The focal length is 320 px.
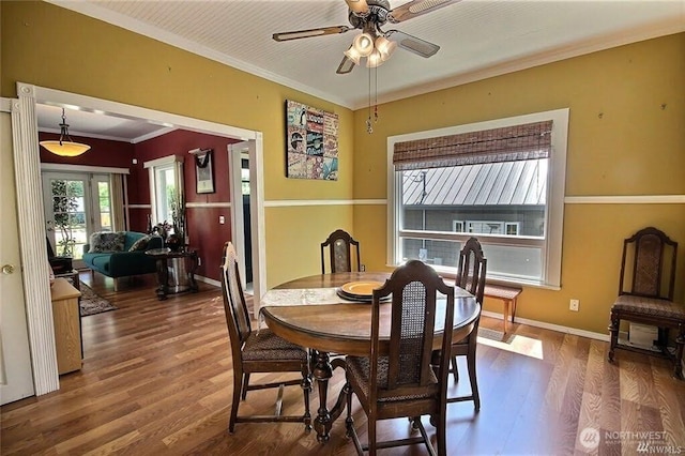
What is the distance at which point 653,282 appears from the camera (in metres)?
2.76

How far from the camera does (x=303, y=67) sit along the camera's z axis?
345 centimetres

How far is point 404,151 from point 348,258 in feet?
6.07

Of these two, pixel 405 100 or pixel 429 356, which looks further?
pixel 405 100

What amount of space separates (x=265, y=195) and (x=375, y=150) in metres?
1.78

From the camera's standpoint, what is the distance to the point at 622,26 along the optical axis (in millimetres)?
2637

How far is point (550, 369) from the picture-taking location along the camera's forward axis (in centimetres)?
254

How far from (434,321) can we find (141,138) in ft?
24.0

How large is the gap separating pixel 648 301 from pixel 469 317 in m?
2.05

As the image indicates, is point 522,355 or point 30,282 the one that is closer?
point 30,282

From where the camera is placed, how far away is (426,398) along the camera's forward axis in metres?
1.52

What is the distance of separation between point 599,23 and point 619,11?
0.54ft

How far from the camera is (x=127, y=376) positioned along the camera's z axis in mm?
2521

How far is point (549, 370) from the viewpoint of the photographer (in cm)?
253

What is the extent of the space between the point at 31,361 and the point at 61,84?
1929 millimetres

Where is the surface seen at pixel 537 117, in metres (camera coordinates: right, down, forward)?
(1.96, -1.11, 3.25)

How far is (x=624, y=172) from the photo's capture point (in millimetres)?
2867

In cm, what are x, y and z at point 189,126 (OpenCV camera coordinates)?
(-140, -93, 297)

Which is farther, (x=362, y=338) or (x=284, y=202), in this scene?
(x=284, y=202)

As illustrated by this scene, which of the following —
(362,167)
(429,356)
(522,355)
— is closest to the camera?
(429,356)

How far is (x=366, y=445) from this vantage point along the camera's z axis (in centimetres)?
174

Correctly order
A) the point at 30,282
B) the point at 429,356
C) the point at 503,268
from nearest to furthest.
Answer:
1. the point at 429,356
2. the point at 30,282
3. the point at 503,268

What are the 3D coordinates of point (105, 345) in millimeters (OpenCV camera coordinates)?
(-2239, 1107, 3062)
